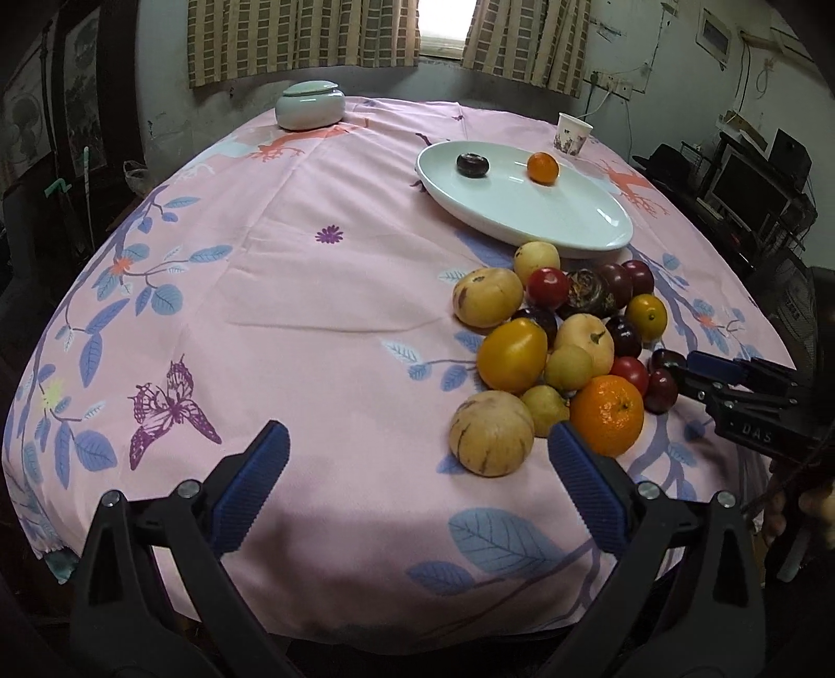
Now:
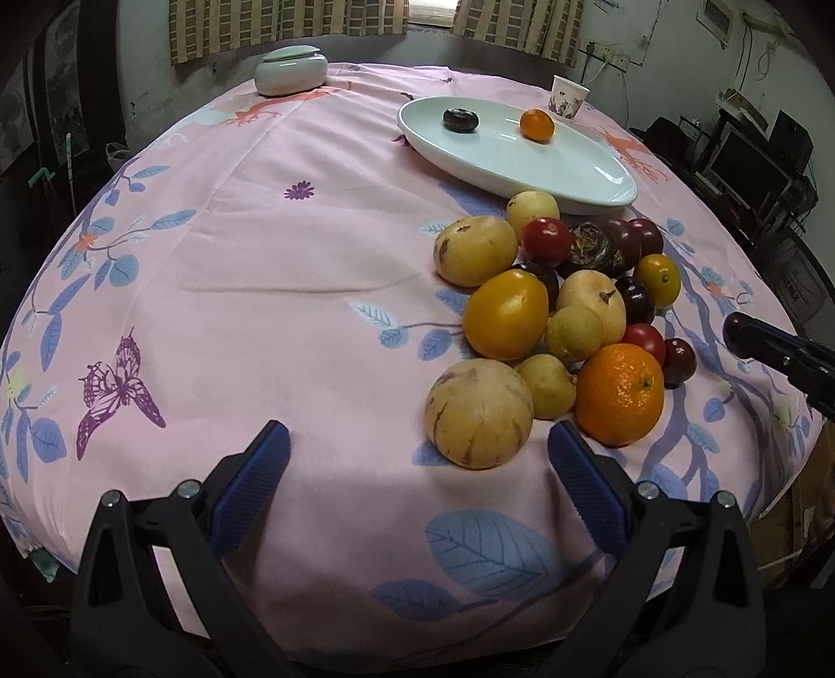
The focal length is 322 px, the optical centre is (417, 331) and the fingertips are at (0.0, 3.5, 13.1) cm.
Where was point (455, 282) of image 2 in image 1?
[471, 324]
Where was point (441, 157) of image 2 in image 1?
[456, 207]
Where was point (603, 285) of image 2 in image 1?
[595, 327]
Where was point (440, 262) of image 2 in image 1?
[459, 308]
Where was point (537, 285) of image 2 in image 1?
[538, 331]
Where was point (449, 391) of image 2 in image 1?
[471, 414]
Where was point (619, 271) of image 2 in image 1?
[611, 311]
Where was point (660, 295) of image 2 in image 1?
[646, 332]
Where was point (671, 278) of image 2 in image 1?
[657, 316]
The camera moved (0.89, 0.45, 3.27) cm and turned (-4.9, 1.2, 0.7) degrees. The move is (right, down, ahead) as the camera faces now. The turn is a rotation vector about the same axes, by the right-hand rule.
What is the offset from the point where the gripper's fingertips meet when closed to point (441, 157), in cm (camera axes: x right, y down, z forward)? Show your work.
In image 1: (456, 207)
Lens distortion: too large to triangulate
Estimated depth: about 21.5 cm
Right of the camera: about 1.8 cm
Down from the camera: about -13.0 cm
From the fingertips = (right, down, depth) - fingertips = (1.8, -13.0, 21.5) - (0.0, 3.5, 13.1) = (1.8, -16.5, 8.4) cm
Between the fingers? no
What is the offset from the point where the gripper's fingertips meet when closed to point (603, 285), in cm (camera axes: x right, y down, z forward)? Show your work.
In image 1: (595, 327)
Lens distortion: too large to triangulate
Estimated depth: about 15.3 cm
Right of the camera: about 10.1 cm
Down from the camera: about -2.5 cm
From the fingertips = (right, down, depth) - fingertips = (10.1, -2.5, 15.3) - (0.0, 3.5, 13.1) = (10.1, -6.0, 2.2) cm
Between the fingers? no
